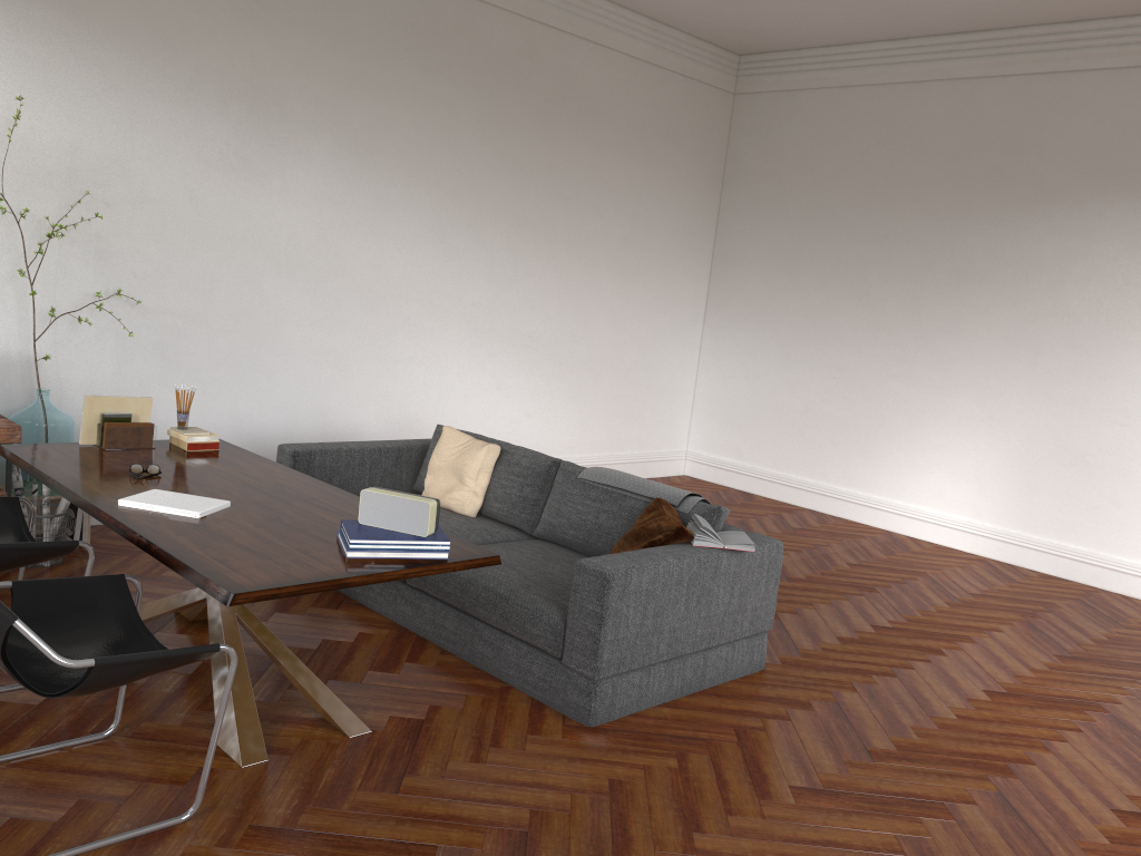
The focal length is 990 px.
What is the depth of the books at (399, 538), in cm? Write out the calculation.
Opposite edges: (339, 530), (449, 539)
Physical span ≈ 38.7 cm
Span in pixels = √((449 − 339)² + (539 − 530)²) = 110 px
Distance from the camera = focal length × physical span ÷ span in pixels = 990 × 38.7 ÷ 110 = 348.3 cm
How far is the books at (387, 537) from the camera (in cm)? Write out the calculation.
Opposite edges: (338, 531), (450, 542)
Physical span ≈ 39.2 cm
Span in pixels = √((450 − 338)² + (542 − 531)²) = 113 px
Distance from the camera = focal length × physical span ÷ span in pixels = 990 × 39.2 ÷ 113 = 343.4 cm
